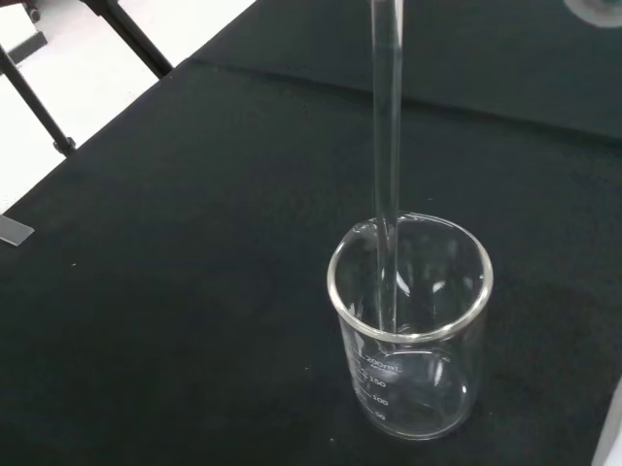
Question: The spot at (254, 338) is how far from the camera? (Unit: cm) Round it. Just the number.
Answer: 35

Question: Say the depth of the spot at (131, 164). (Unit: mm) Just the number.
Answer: 483

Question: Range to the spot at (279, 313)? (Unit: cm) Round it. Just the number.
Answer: 36

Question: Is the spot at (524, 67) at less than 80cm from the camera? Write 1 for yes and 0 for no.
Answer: 1

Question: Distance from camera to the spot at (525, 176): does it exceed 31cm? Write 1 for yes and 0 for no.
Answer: 1

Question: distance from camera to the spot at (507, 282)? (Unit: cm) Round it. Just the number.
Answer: 35

